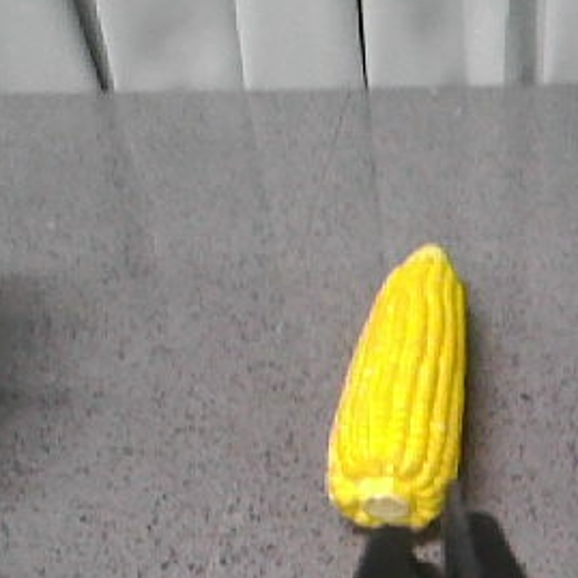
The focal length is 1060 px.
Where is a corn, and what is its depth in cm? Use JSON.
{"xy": [396, 426], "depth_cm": 40.1}
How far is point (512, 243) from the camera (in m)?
0.590
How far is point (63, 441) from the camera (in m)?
0.471
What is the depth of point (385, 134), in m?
0.716
